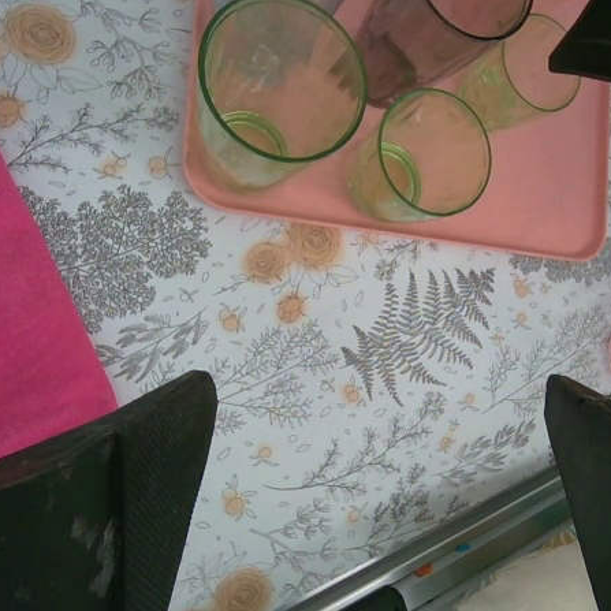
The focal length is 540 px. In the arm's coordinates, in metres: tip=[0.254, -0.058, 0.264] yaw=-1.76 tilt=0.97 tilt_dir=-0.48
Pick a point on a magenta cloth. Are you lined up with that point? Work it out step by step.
Magenta cloth: pixel (3, 287)
Going straight down, the gripper lands at: (248, 357)
Error right in the image: about -0.147 m
Error up in the image: about 0.044 m
Image right, in the arm's axes = (cos(yaw), sin(yaw)) = (cos(-1.76), sin(-1.76)) = (-0.188, -0.982)
Image up, in the arm's axes = (-sin(yaw), cos(yaw)) = (0.982, -0.188)
Move = error right * image right + error up * image up = -0.147 * (-0.188, -0.982) + 0.044 * (0.982, -0.188) = (0.071, 0.136) m
Goal = tip + move = (0.254, -0.058) + (0.071, 0.136) = (0.325, 0.078) m
Distance to move = sqrt(0.071^2 + 0.136^2) = 0.153 m
Lined up (within 0.02 m)? 0.153 >= 0.02, so no
